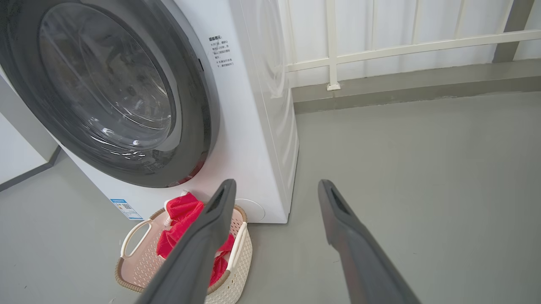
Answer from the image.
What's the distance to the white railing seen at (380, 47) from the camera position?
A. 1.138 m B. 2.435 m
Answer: A
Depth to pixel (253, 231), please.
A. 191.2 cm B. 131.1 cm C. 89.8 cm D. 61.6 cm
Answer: D
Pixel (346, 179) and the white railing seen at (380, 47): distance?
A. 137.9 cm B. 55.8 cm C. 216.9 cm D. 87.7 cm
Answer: D
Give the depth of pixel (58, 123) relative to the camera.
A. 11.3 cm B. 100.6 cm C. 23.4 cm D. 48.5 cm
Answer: D
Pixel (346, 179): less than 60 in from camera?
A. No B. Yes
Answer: B
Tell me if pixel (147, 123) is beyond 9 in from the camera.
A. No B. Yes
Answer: B
